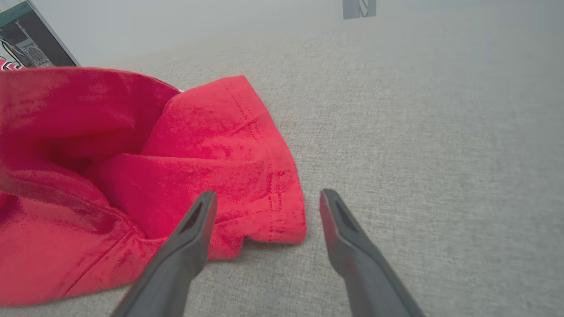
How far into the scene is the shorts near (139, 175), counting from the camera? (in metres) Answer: 0.149 metres
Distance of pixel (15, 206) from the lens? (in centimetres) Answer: 15.9 centimetres
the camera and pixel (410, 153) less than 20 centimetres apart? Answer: Yep
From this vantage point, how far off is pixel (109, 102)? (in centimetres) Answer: 14.2 centimetres
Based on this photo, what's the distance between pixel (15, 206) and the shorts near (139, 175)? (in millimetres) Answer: 97 millimetres
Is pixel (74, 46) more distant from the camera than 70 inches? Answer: Nope
